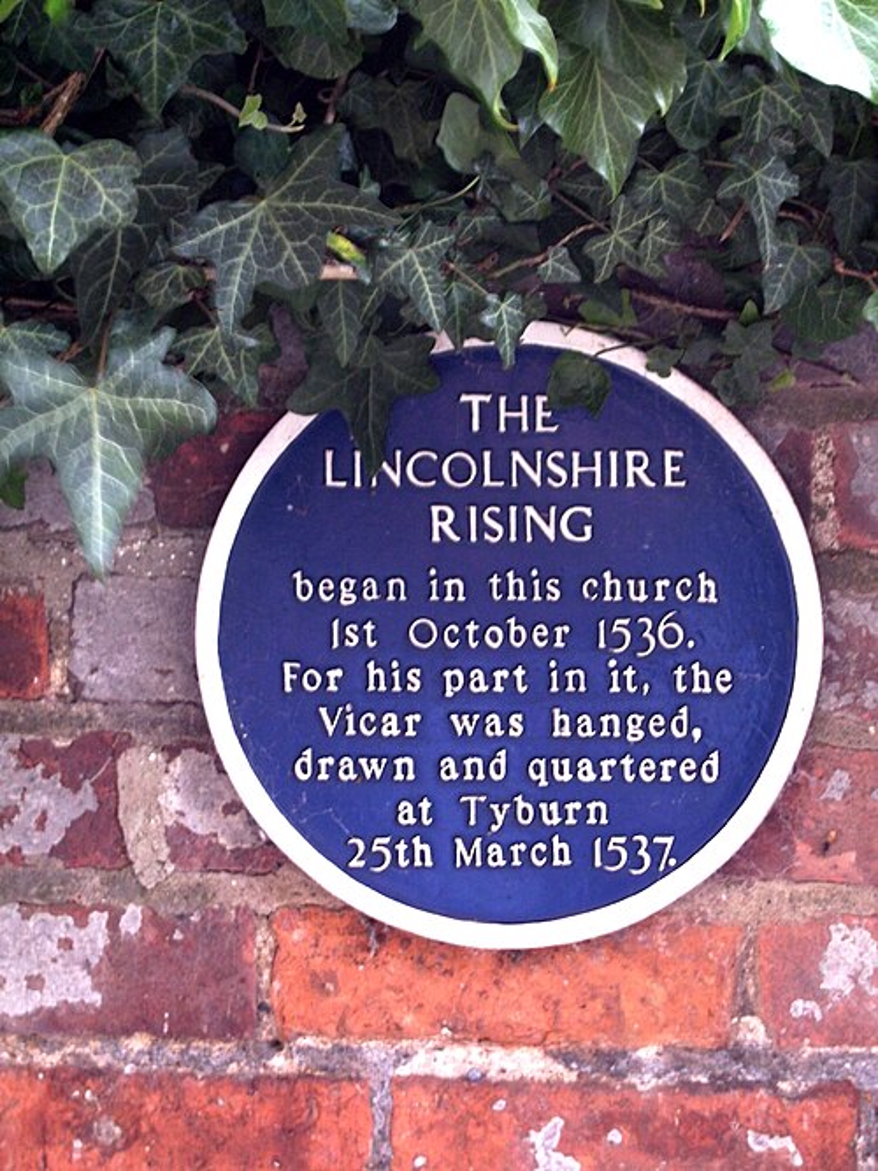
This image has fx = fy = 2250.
Measured end to end, the red brick at (503, 985) is approximately 232mm.
The vector from the ivy leaf at (278, 229) to the ivy stem at (232, 107) has a length of 60mm.
The breadth of the blue plaque at (513, 646) is about 309mm.
The estimated depth of the red brick at (503, 985) from the camera is 1138mm.
Of the two, the blue plaque at (513, 646) and the ivy leaf at (278, 229), the farther is the blue plaque.
